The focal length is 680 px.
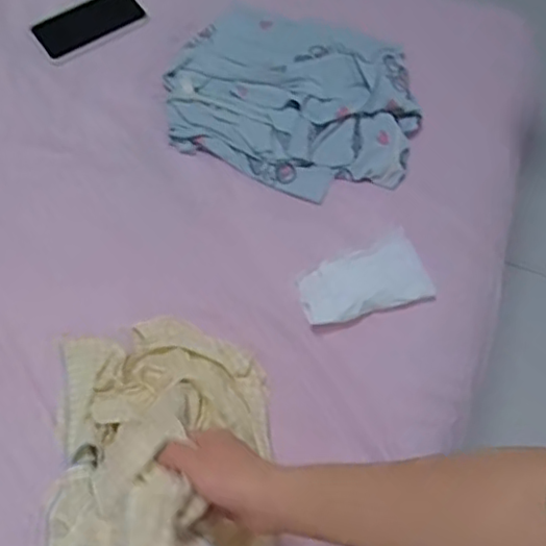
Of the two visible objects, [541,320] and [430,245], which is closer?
[430,245]

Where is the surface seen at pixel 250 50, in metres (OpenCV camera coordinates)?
(-0.030, -0.297, 0.905)

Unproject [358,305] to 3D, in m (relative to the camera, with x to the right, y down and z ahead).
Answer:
(0.098, 0.038, 0.776)

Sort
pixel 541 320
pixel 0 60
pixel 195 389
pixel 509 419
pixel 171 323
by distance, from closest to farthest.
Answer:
pixel 195 389, pixel 171 323, pixel 0 60, pixel 541 320, pixel 509 419

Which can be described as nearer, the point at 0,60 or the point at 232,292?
the point at 232,292

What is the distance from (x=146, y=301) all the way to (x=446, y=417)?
1.229 ft

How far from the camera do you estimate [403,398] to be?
2.513 feet

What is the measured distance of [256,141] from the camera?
0.854 metres

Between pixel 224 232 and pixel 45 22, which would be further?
pixel 45 22

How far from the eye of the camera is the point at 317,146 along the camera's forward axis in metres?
0.846

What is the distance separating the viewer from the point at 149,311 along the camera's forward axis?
2.596 ft

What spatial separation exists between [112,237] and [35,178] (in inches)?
4.97

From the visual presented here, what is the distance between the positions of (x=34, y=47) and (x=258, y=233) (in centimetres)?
41.4

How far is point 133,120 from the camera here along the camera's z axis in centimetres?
87.0

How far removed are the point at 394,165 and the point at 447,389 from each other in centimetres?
27.7

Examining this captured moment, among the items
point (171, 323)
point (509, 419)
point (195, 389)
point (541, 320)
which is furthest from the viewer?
point (509, 419)

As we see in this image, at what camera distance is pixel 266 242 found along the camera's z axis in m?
0.801

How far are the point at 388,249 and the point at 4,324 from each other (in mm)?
454

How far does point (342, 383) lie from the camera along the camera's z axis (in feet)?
2.468

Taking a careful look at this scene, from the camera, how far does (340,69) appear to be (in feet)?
2.868

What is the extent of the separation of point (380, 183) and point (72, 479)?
1.614ft

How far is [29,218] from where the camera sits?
0.824 m

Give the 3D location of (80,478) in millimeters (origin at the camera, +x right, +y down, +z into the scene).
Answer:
(-188, 202, 661)
